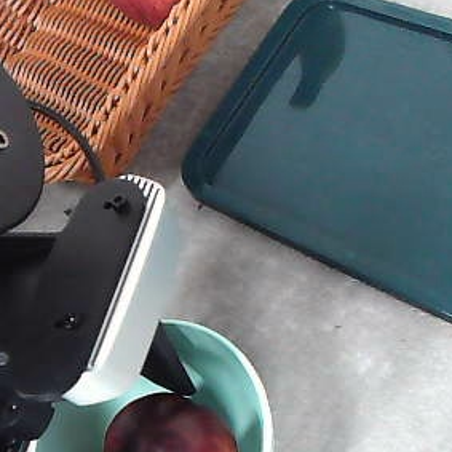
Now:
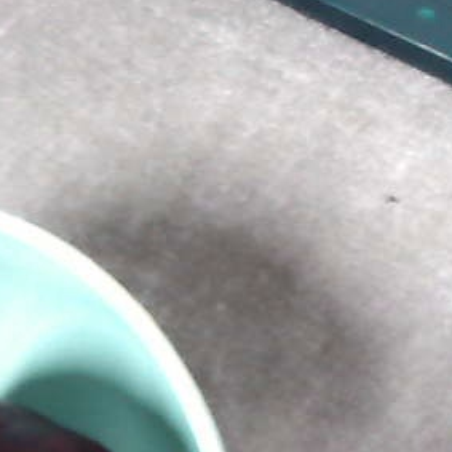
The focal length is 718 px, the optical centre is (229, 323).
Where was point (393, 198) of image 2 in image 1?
[339, 326]
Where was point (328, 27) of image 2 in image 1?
[314, 259]
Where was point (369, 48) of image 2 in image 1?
[329, 266]
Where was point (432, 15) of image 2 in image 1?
[353, 255]
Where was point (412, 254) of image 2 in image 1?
[346, 348]
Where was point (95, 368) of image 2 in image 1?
[214, 388]
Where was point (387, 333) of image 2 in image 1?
[335, 379]
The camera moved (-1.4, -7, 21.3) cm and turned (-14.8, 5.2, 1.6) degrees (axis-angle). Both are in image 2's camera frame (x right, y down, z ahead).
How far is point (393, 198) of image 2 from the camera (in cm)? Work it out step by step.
Match in image 1: (339, 326)
Lens distortion: small
Corrected for the turn = (339, 326) rotated by (14.8, -5.2, -1.6) degrees = (273, 135)
Parallax in x = 273 - 393 = -120 px
Pixels from centre = 273 - 229 = 44 px
Depth = (focal length * move right - pixels from centre * move ahead) / parallax = (718 * (-1.4) - 44 * 21.3) / (-120) = (-1005.2 - 937.2) / (-120) = -1942.4 / (-120) = 16.2 cm
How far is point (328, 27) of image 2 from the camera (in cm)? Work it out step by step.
Match in image 1: (314, 259)
Lens distortion: small
Corrected for the turn = (314, 259) rotated by (14.8, -5.2, -1.6) degrees = (247, 63)
Parallax in x = 247 - 328 = -81 px
Pixels from centre = 247 - 229 = 18 px
Depth = (focal length * move right - pixels from centre * move ahead) / parallax = (718 * (-1.4) - 18 * 21.3) / (-81) = (-1005.2 - 383.4) / (-81) = -1388.6 / (-81) = 17.1 cm
